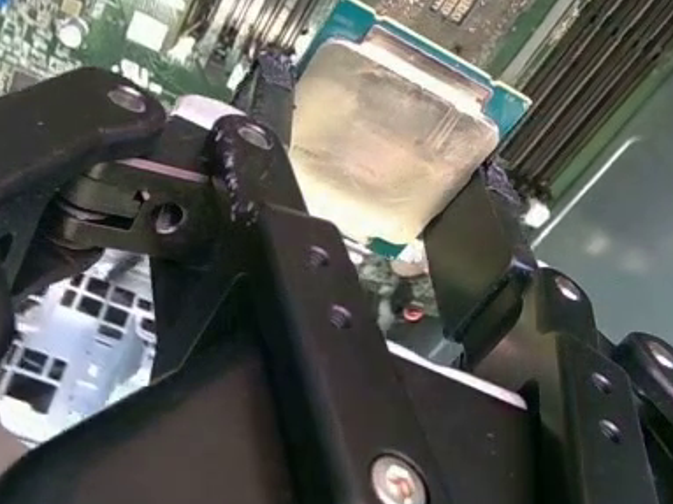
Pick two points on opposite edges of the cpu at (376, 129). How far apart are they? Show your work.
True size ≈ 4.2 cm
Opposite edges: (295, 81), (464, 182)
Apparent size = √((464 - 295)² + (182 - 81)²) = 197 px
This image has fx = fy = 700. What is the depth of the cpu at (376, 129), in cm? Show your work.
Depth = focal length × true size / apparent size = 700 × 4.2 / 197 = 14.9 cm
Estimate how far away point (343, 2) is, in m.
0.131
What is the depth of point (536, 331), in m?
0.106
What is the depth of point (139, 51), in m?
0.268
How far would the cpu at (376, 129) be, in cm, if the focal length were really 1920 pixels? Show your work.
Depth = focal length × true size / apparent size = 1920 × 4.2 / 197 = 40.9 cm
